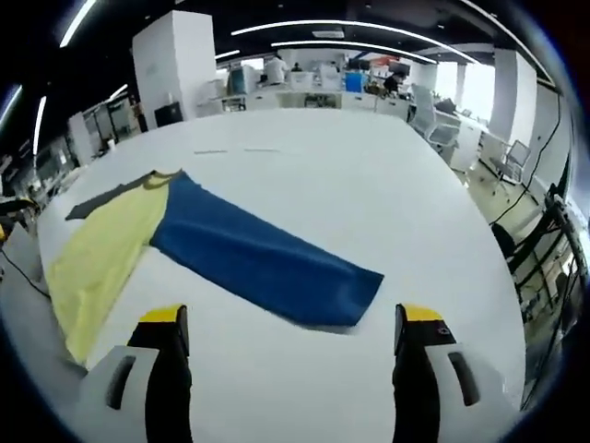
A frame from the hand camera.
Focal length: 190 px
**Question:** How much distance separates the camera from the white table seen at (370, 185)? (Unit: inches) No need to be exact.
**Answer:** About 13in

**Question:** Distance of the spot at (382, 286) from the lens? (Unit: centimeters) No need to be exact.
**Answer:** About 18cm

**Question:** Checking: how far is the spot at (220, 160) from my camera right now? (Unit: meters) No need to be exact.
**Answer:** About 0.44m

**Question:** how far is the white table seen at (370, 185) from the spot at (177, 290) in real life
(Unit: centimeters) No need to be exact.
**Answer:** About 34cm

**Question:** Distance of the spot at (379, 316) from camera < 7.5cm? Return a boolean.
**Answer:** False

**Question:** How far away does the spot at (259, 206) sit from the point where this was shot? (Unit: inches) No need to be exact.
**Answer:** About 12in

